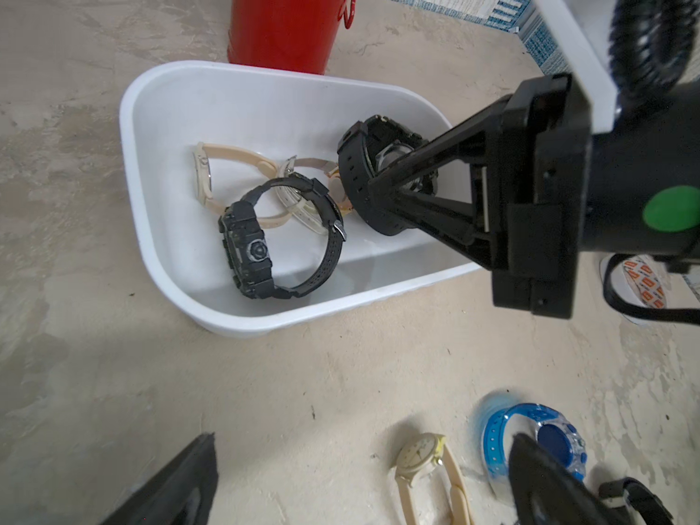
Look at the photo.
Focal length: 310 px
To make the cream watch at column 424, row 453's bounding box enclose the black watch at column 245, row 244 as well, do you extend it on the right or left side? left
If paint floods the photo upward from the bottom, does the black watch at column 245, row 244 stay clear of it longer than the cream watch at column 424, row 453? yes
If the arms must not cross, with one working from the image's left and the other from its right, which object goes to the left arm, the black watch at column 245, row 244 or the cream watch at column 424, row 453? the black watch
